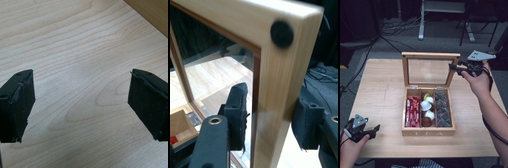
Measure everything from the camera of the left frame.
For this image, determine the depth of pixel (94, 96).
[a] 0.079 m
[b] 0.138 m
b
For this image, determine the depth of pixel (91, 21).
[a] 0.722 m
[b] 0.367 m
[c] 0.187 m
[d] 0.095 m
c
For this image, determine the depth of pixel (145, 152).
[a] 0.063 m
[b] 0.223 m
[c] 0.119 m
c
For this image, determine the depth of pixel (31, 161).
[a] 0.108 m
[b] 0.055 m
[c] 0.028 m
a
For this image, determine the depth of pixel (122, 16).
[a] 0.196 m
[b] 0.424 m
a
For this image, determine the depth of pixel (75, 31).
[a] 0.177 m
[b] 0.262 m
a
